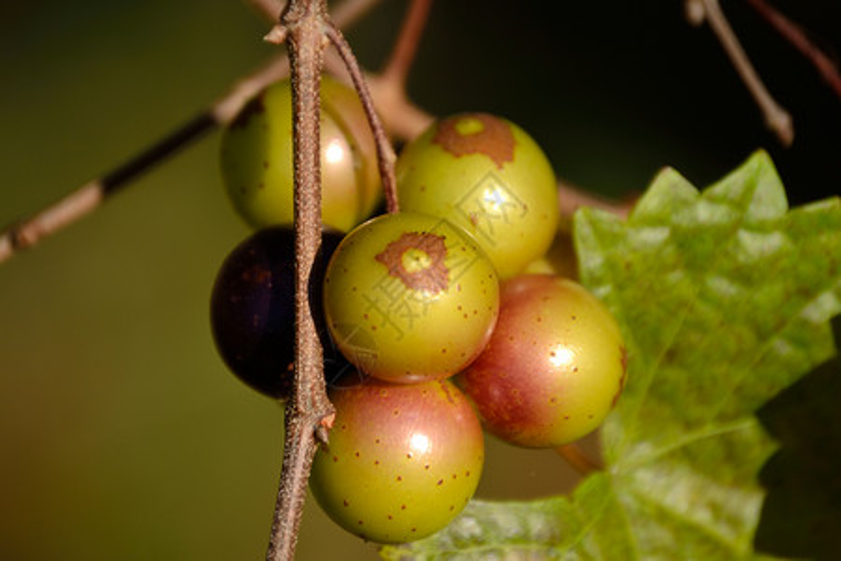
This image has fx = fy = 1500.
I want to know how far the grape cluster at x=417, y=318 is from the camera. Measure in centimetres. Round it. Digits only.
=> 20
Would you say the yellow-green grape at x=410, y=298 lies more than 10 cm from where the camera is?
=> yes
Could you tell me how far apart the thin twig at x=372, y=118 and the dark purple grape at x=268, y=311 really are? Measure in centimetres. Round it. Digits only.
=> 3
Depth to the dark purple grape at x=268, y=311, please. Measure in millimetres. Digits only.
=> 216
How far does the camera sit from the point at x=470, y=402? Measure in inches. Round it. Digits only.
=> 9
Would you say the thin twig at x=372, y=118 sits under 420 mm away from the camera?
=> yes
